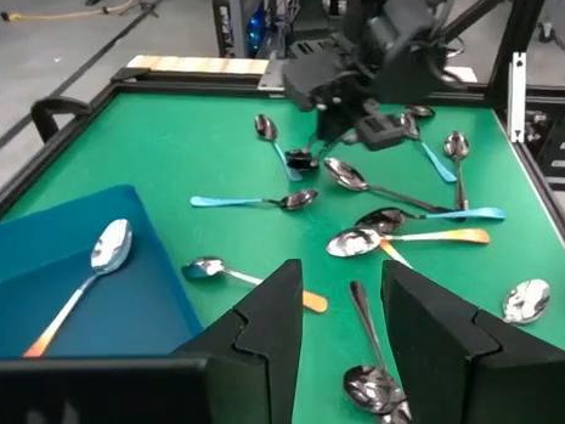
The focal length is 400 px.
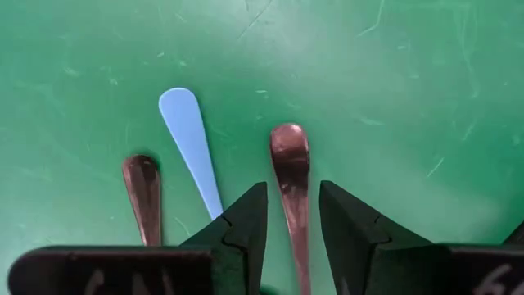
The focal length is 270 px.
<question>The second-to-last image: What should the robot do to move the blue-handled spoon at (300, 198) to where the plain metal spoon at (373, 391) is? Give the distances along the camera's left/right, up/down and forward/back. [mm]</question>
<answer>65 right, 169 down and 182 back</answer>
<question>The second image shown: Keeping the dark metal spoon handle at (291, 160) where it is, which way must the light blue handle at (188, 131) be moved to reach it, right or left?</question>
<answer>right</answer>
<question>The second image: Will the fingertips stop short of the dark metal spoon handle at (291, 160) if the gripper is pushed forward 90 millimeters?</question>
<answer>No.</answer>
